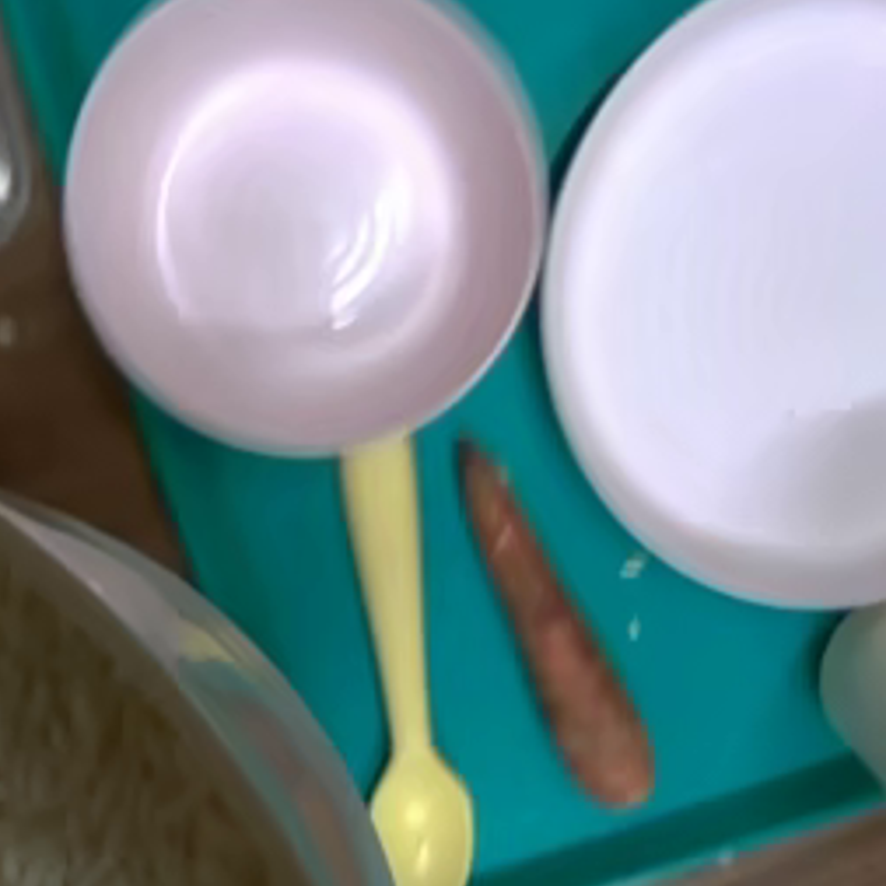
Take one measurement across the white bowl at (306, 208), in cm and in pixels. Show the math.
True size ≈ 12.1 cm
Edges: (64, 210), (544, 210)
Size in pixels = 544 - 64 = 480 px
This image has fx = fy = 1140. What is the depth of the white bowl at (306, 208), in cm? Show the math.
Depth = focal length * true size / size in pixels = 1140 * 12.1 / 480 = 28.7 cm
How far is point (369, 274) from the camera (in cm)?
32.4
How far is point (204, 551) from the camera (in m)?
0.34
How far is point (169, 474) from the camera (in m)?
0.34
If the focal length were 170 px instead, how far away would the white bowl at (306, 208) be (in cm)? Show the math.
Depth = focal length * true size / size in pixels = 170 * 12.1 / 480 = 4.3 cm
